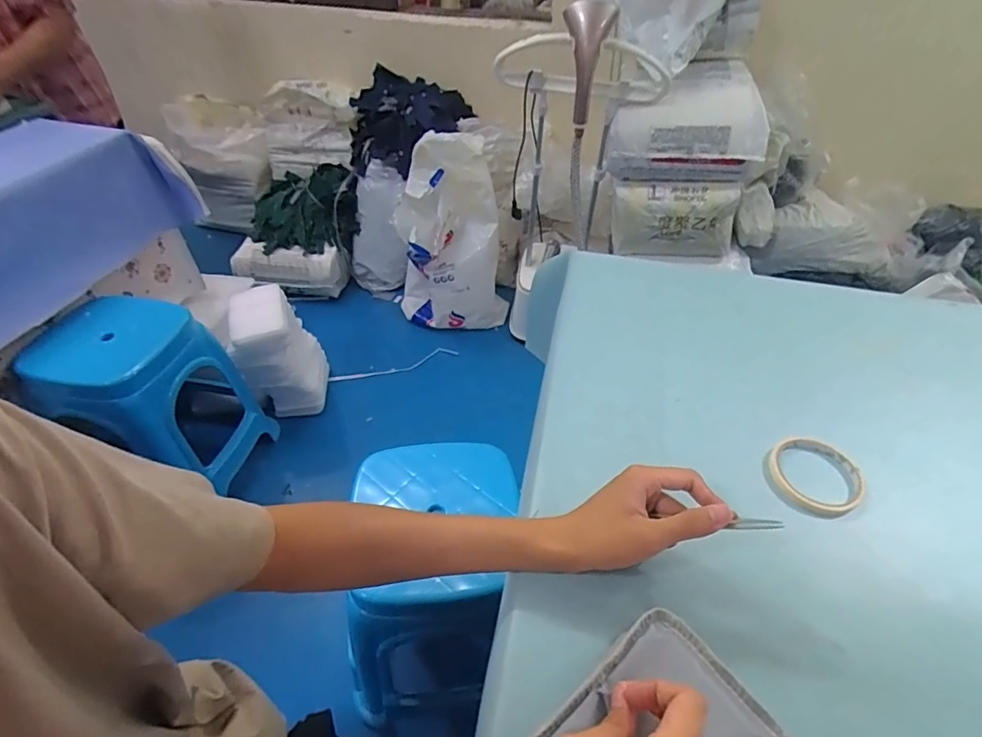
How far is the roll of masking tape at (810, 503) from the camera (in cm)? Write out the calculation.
Endpoints: (765, 478), (863, 478)
True size ~ 9.9 cm
Size in pixels = 863 - 765 = 98 px
Focal length ~ 500 px
Distance = focal length * true size / size in pixels = 500 * 9.9 / 98 = 50.5 cm
